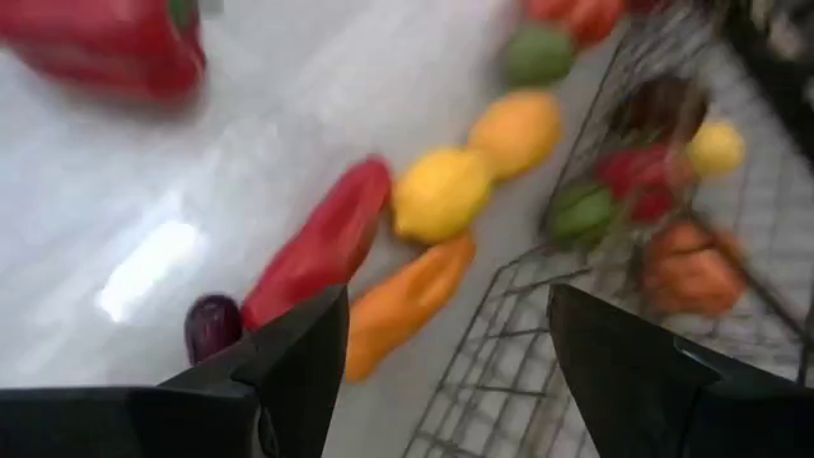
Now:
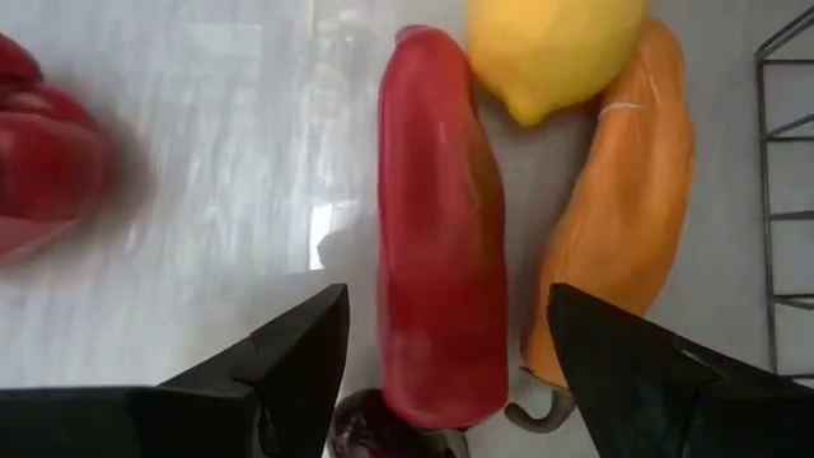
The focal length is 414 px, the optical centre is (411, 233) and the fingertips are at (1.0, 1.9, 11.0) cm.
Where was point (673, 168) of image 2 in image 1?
[439, 294]
